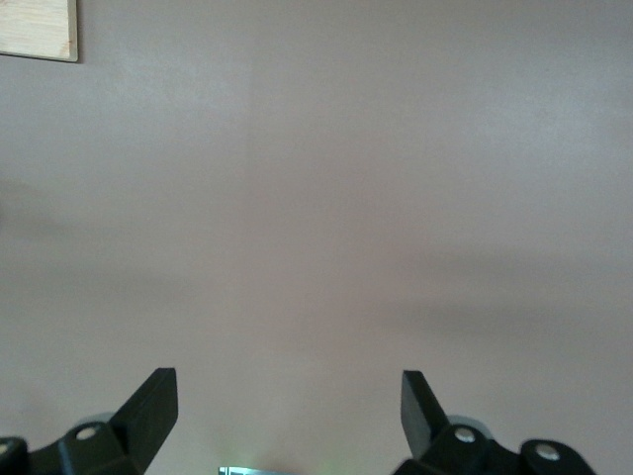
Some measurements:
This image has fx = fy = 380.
camera-to-point (393, 383) distance: 0.61 meters
camera-to-point (57, 224) distance: 0.57 meters
camera-to-table @ (287, 395) distance: 0.62 meters
camera-to-point (125, 216) distance: 0.56 meters
camera-to-point (130, 410) distance: 0.12 meters
camera-to-point (277, 137) distance: 0.53 meters
point (234, 292) range from camera: 0.58 meters
